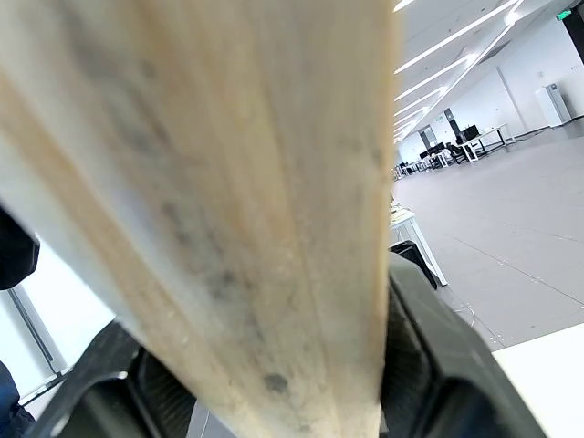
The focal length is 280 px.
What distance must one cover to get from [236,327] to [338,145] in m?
0.04

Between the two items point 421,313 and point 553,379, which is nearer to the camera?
point 421,313

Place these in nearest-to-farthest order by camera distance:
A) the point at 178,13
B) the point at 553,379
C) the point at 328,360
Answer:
the point at 178,13 → the point at 328,360 → the point at 553,379

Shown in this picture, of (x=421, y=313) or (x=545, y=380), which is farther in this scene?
(x=545, y=380)

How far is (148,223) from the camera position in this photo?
0.04m

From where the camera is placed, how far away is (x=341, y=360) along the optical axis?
2.28 inches

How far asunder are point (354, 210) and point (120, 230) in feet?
0.13

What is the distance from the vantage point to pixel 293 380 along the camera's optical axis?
60 mm

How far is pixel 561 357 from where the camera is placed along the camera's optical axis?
0.49m

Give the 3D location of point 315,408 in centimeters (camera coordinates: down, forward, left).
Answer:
(4.0, 6.5, -0.6)

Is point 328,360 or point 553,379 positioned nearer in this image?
point 328,360

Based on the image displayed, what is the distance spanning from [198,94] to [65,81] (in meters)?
0.02

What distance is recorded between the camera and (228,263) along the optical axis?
0.05 meters

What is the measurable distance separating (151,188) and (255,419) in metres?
0.06

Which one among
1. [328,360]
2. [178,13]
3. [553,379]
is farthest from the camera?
[553,379]

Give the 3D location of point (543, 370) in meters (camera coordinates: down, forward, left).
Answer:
(0.239, 0.489, -0.456)

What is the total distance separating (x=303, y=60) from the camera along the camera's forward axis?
0.04 meters

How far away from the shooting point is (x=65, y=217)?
0.04 metres

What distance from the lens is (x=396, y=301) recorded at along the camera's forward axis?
60 mm

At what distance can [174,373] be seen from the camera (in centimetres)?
6.2

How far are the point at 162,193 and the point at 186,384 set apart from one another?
1.78 inches

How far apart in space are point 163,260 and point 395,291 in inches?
1.91

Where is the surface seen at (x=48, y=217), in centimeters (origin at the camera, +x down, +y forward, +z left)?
(-0.3, 4.5, 3.9)
